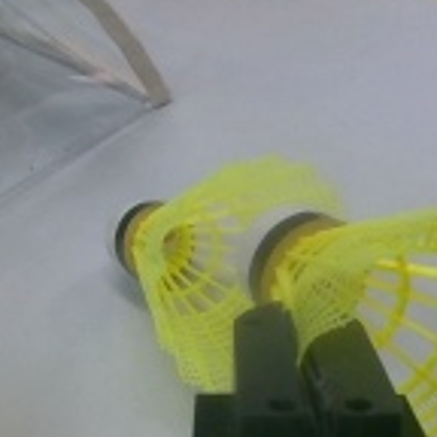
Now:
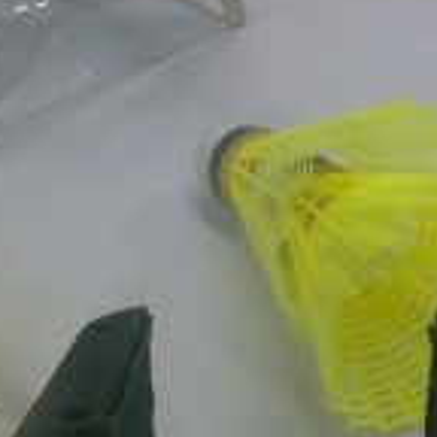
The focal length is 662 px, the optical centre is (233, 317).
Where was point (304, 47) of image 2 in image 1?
[224, 115]
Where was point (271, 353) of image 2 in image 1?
[164, 422]
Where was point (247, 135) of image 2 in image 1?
[143, 211]
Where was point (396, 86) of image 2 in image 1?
[307, 142]
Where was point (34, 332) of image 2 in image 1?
out of view
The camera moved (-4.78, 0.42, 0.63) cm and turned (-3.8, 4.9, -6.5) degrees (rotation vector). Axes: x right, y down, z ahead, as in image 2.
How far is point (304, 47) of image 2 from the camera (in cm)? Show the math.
Match in image 1: (224, 115)
Lens distortion: small
With the camera's turn undone = (224, 115) rotated by (3.8, -4.9, 6.5) degrees = (193, 62)
Shift in x = 193 − 304 = -111 px
Pixels from centre = 193 − 233 = -40 px
Depth = (focal length × move right − pixels from centre × move ahead) ÷ shift = (662 × (-4.78) − (-40) × 0.63) ÷ (-111) = (-3164.36 − (-25.2)) ÷ (-111) = -3139.16 ÷ (-111) = 28.3 cm
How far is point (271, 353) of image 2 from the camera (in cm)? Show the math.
Match in image 1: (164, 422)
Lens distortion: small
With the camera's turn undone = (164, 422) rotated by (3.8, -4.9, 6.5) degrees = (98, 367)
Shift in x = 98 − 271 = -173 px
Pixels from centre = 98 − 233 = -135 px
Depth = (focal length × move right − pixels from centre × move ahead) ÷ shift = (662 × (-4.78) − (-135) × 0.63) ÷ (-173) = (-3164.36 − (-85.05)) ÷ (-173) = -3079.31 ÷ (-173) = 17.8 cm
